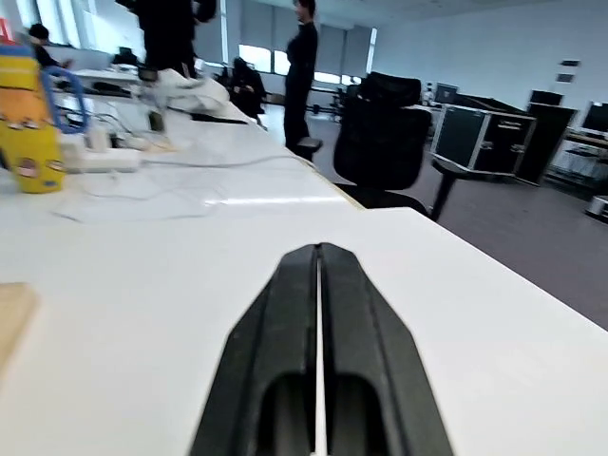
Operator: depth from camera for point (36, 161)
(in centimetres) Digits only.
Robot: 45.7
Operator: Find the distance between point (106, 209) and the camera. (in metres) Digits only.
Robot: 0.458
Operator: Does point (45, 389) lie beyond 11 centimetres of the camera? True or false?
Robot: True
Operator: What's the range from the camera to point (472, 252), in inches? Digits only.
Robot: 18.0
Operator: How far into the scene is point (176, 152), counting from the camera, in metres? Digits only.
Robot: 0.798
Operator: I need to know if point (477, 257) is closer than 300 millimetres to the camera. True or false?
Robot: False
